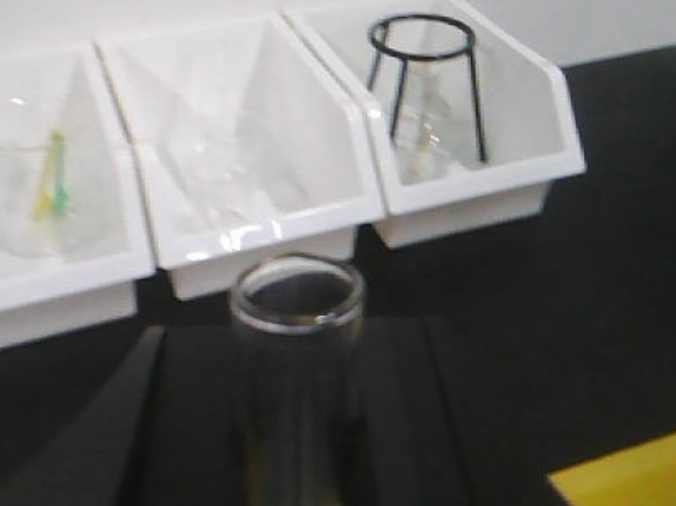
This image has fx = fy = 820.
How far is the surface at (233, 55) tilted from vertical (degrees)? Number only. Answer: 3
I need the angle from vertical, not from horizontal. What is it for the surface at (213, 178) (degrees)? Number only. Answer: 87
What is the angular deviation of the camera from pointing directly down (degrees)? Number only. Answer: 50
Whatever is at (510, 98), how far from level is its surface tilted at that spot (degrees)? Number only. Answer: 82
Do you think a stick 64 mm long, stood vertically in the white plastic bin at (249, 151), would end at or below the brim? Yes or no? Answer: Yes.
